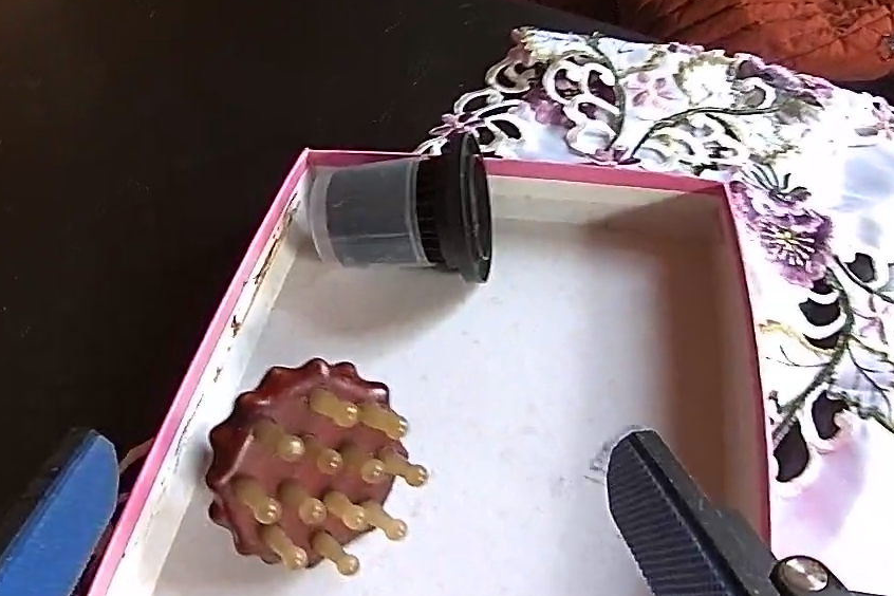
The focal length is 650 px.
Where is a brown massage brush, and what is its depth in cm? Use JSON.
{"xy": [311, 485], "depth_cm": 17.1}
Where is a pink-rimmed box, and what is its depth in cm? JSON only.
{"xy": [577, 357], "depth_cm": 23.0}
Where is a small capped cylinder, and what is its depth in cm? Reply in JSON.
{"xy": [404, 221], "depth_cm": 24.1}
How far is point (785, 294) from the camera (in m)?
0.236
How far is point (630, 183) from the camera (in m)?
0.255
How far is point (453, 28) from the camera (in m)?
0.415
